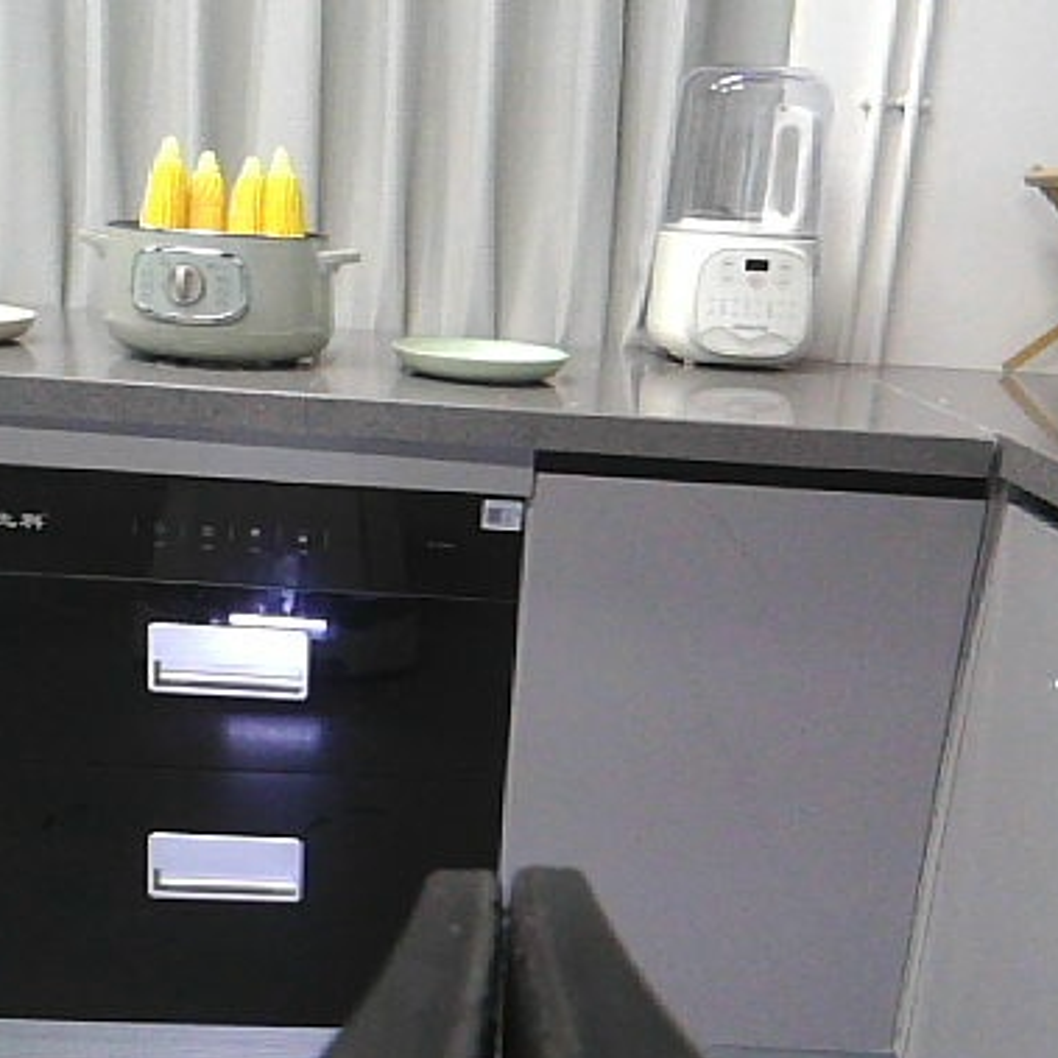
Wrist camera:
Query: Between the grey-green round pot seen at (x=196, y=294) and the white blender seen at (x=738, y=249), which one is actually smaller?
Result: grey-green round pot
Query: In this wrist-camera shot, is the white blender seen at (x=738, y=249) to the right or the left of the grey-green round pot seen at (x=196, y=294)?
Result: right
